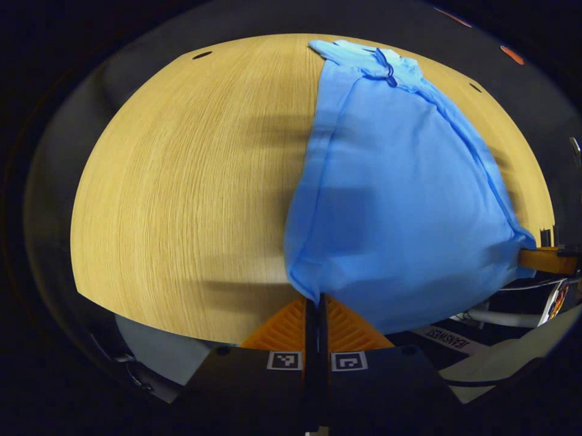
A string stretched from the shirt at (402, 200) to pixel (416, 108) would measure nineteen centimetres.
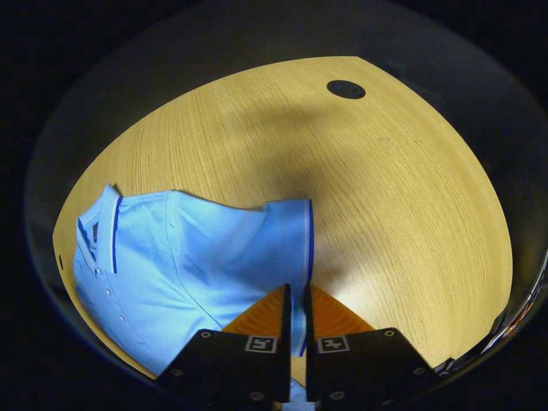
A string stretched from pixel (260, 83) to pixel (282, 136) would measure fourteen centimetres.
